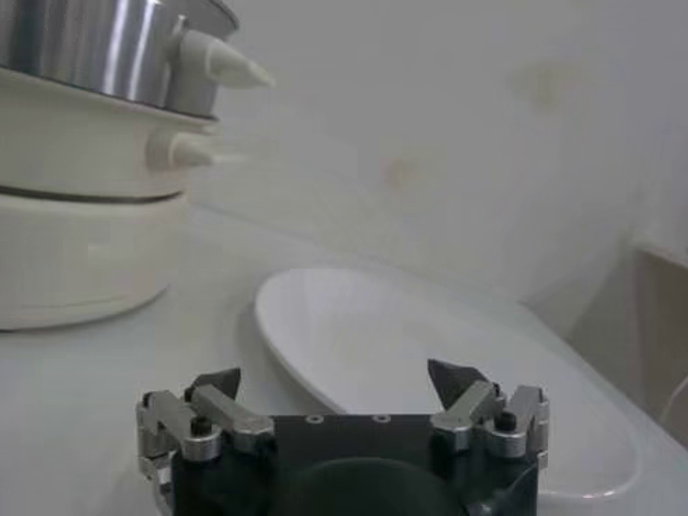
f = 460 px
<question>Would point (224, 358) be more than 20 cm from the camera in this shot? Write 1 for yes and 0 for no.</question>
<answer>1</answer>
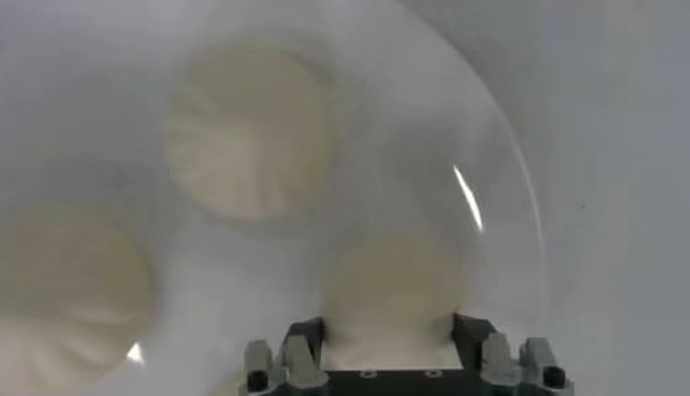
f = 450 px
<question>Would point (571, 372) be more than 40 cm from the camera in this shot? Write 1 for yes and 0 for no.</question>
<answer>0</answer>
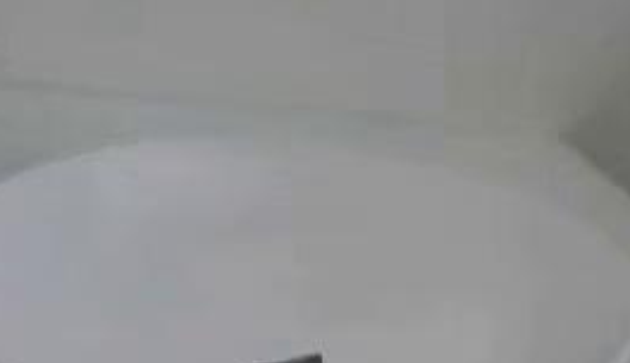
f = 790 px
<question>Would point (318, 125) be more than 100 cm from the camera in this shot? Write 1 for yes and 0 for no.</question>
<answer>0</answer>
